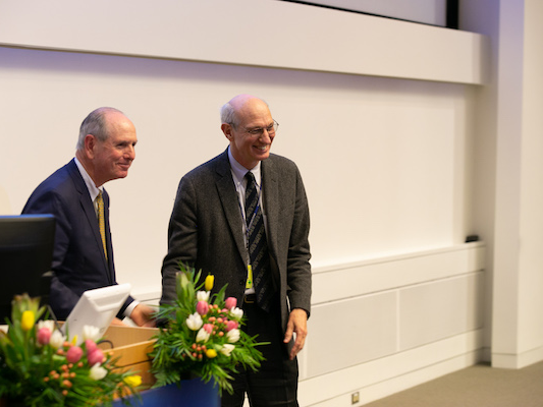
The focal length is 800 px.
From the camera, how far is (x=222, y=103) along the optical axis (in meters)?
5.09

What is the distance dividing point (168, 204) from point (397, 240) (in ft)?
8.10

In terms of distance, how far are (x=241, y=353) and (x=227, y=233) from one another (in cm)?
87

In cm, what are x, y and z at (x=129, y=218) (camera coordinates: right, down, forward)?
(-81, 8, 459)

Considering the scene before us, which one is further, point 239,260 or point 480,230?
point 480,230

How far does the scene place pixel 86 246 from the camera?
3.02 m

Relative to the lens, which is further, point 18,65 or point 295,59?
point 295,59

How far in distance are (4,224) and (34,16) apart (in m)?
2.00

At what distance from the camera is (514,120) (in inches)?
271

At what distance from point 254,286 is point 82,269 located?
2.37 ft

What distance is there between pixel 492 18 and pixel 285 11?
97.6 inches

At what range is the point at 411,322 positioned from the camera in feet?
21.3

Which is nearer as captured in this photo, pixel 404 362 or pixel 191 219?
pixel 191 219

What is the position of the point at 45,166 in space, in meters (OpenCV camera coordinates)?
(-1.19, -0.20, 4.19)

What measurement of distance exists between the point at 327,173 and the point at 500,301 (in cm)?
221

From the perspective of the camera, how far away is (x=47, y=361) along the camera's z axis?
1.96m

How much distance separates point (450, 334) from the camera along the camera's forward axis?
6.93m

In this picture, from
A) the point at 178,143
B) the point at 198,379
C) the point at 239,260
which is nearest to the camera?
the point at 198,379

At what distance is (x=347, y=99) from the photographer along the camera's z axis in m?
6.05

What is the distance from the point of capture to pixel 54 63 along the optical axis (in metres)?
4.21

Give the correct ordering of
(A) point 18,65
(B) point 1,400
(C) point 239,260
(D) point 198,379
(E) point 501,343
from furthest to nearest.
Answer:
1. (E) point 501,343
2. (A) point 18,65
3. (C) point 239,260
4. (D) point 198,379
5. (B) point 1,400

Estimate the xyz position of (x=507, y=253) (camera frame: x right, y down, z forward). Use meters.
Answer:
(2.06, 0.44, 6.99)

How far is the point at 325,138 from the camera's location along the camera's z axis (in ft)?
19.3
